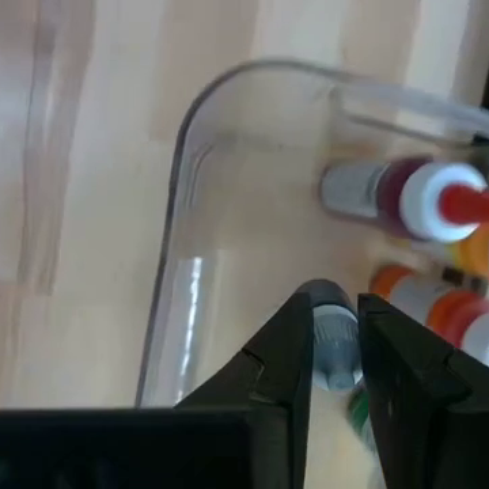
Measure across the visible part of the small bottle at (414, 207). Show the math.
Physical size ≈ 3.0 cm
Opposite edges: (409, 236), (424, 156)
Apparent size = √((424 - 409)² + (236 - 156)²) = 81 px
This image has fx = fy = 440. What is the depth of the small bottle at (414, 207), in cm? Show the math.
Depth = focal length × physical size / apparent size = 440 × 3.0 / 81 = 16.3 cm
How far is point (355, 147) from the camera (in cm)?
24.6
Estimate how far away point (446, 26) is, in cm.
25.1
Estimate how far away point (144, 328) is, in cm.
22.8
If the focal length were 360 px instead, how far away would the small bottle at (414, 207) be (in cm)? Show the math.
Depth = focal length × physical size / apparent size = 360 × 3.0 / 81 = 13.3 cm
